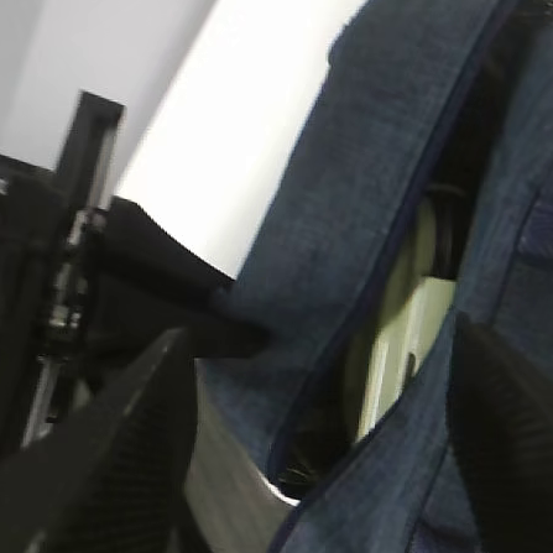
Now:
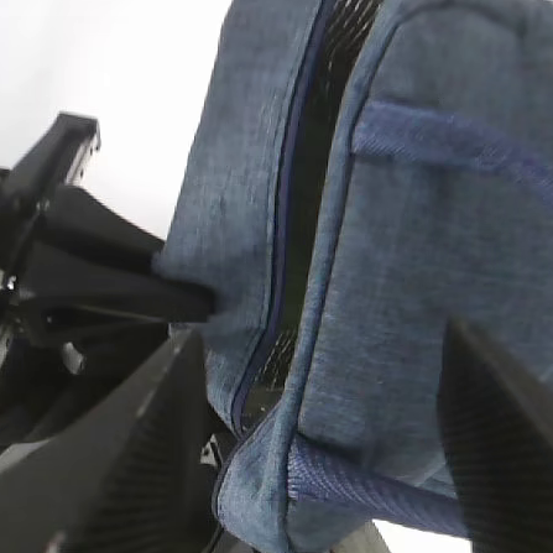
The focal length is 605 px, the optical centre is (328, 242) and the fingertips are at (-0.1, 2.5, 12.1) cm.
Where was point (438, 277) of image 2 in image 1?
out of view
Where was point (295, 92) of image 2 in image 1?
[423, 155]
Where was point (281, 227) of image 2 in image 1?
[373, 286]
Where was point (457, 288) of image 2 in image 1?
out of view
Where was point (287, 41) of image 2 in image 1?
[417, 96]
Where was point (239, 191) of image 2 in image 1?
[338, 245]
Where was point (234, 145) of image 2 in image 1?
[341, 196]
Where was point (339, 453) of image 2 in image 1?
[457, 543]
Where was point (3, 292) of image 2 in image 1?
[64, 331]
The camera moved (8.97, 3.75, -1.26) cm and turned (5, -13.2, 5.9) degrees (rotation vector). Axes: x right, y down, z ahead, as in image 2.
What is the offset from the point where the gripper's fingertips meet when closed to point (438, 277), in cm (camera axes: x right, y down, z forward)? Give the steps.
Same point in image 1: out of view, so can't triangulate
Depth ~ 18.0 cm
Right of the camera = (x - centre x) * depth / focal length = (438 - 328) * 18.0 / 605 = 3.3 cm
Down from the camera = (y - centre y) * depth / focal length = (277 - 242) * 18.0 / 605 = 1.0 cm
Offset = (right, down, depth) - fingertips = (3.3, 1.0, 18.0) - (-0.1, 2.5, 12.1) = (3.4, -1.5, 5.9) cm
Between the fingers? no
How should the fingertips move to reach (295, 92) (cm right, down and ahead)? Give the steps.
Same point in image 1: (423, 155)
Lens distortion: small
With the camera's turn undone = (423, 155) rotated by (-5, 13.2, -5.9) degrees = (565, 187)
Shift in x = 565 - 295 = 270 px
Pixels from centre = 565 - 328 = 237 px
Depth = (focal length * move right - pixels from centre * move ahead) / shift = (605 * 8.97 - 237 * (-1.26)) / 270 = (5426.85 - (-298.62)) / 270 = 5725.47 / 270 = 21.2 cm
Right of the camera = (x - centre x) * depth / focal length = (295 - 328) * 21.2 / 605 = -1.2 cm
Down from the camera = (y - centre y) * depth / focal length = (92 - 242) * 21.2 / 605 = -5.3 cm
Offset = (right, down, depth) - fingertips = (-1.2, -5.3, 21.2) - (-0.1, 2.5, 12.1) = (-1.1, -7.8, 9.1) cm
Between the fingers? no
